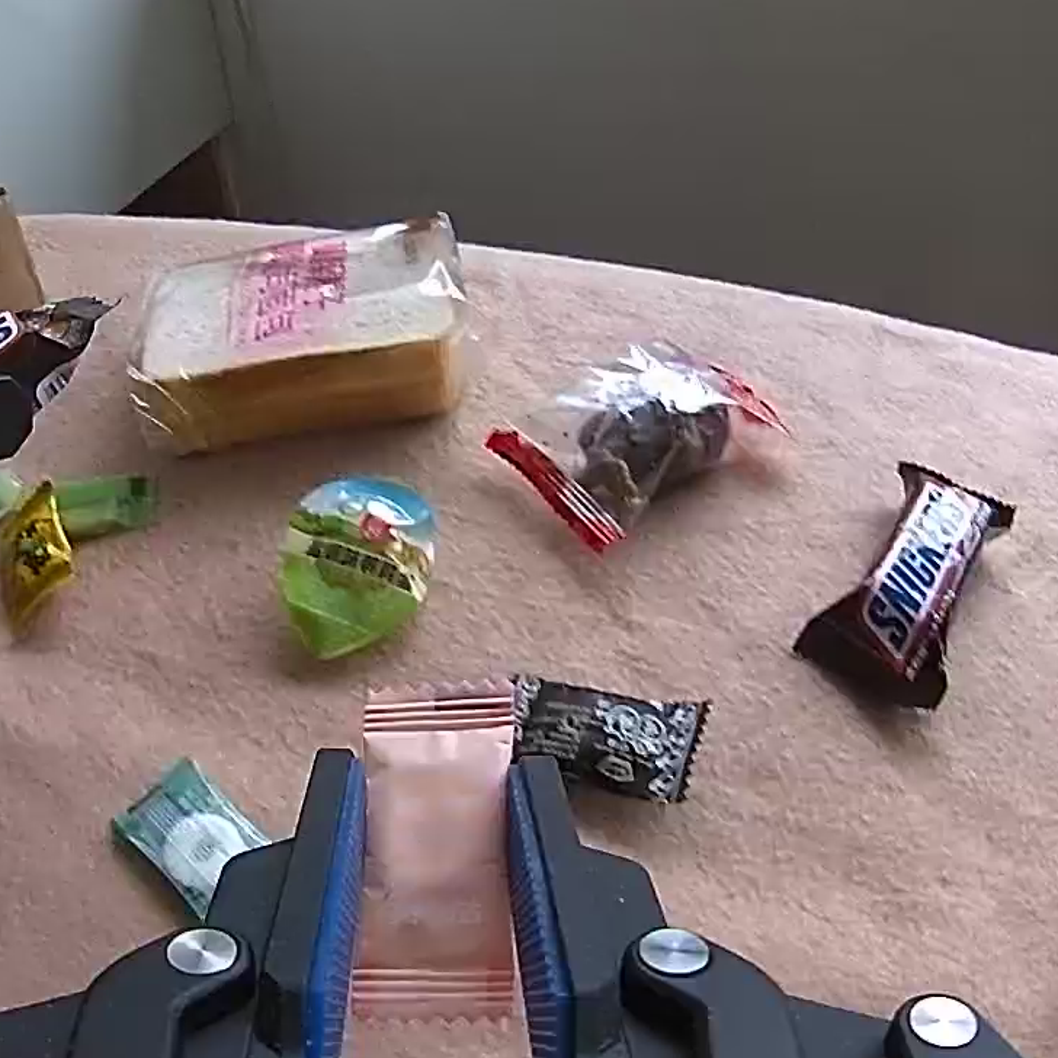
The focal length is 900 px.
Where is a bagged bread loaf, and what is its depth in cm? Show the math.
Pixel: (340, 327)
Edge pixels: (134, 368), (466, 309)
Span in the image = sqrt((466 - 134)**2 + (368 - 309)**2) = 337 px
Physical span ~ 10.5 cm
Distance = focal length * physical span / span in the image = 900 * 10.5 / 337 = 28.0 cm
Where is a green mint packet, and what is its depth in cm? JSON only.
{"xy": [179, 826], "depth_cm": 19.4}
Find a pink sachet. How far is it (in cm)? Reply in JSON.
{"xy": [436, 747], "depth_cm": 12.7}
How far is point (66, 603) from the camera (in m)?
0.25
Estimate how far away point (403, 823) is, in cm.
12.1
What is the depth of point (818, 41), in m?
0.57
